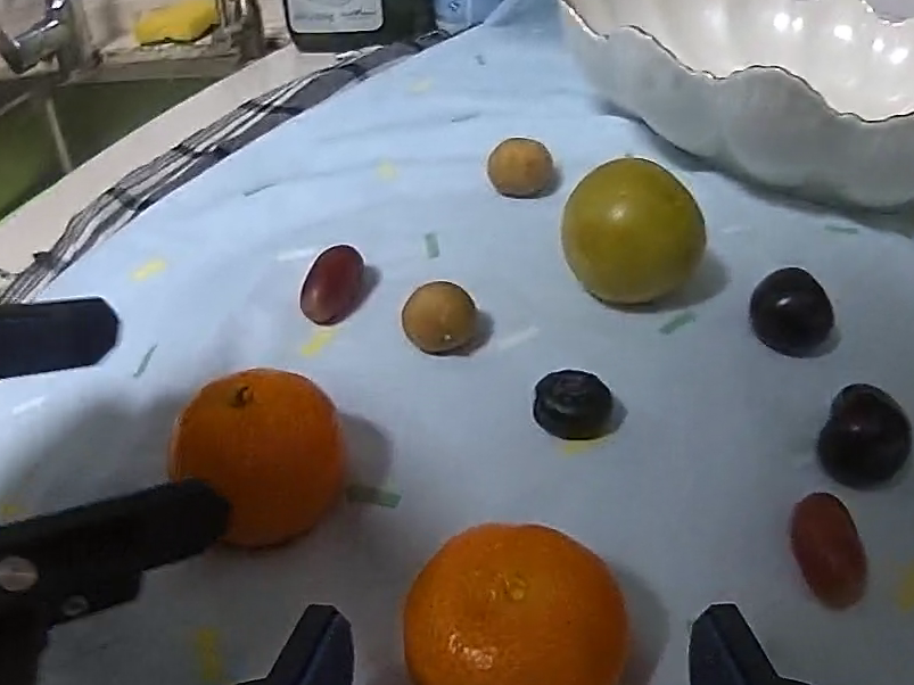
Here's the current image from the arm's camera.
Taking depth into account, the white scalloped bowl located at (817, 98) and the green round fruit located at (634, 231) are 3.7 in apart.
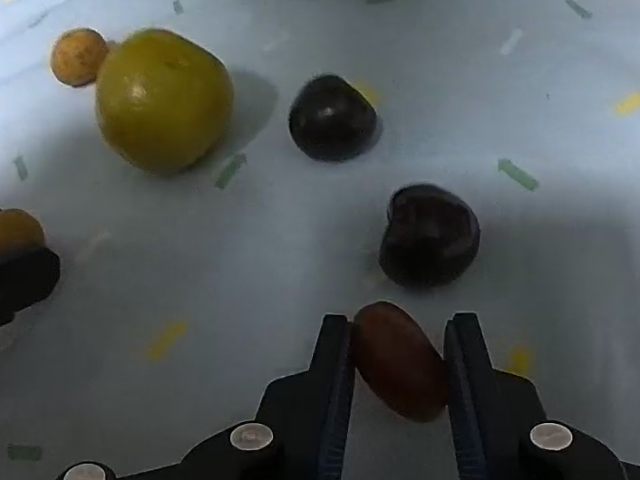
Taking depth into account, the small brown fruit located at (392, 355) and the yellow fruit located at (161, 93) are 4.2 in apart.
